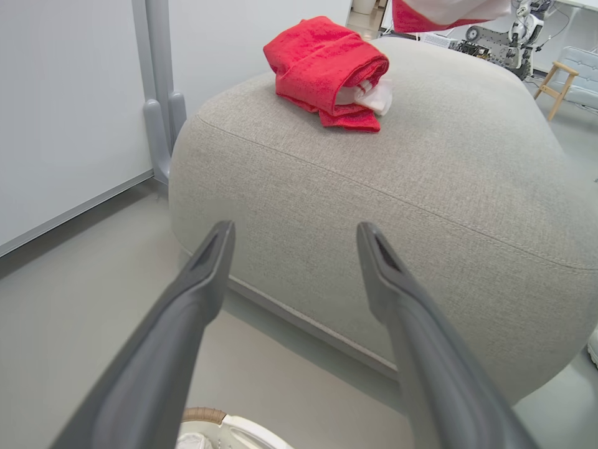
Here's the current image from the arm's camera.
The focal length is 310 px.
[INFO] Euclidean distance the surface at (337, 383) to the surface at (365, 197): 324 millimeters
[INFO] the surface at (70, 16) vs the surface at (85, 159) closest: the surface at (70, 16)
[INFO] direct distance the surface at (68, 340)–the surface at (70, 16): 493 millimeters
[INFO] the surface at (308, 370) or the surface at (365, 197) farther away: the surface at (308, 370)
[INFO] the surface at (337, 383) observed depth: 484 millimeters
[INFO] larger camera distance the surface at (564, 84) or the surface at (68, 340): the surface at (564, 84)
